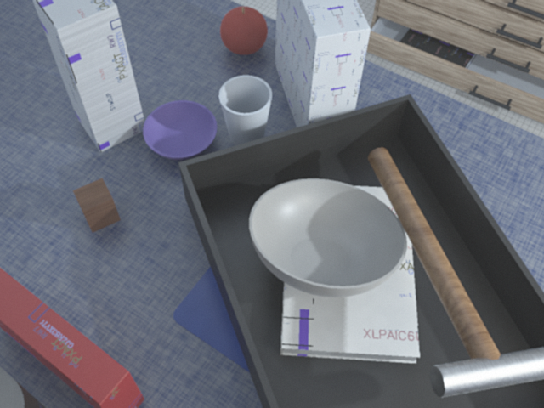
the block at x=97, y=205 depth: 28.2 inches.
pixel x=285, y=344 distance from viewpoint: 25.9 inches.
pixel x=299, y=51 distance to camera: 29.3 inches.
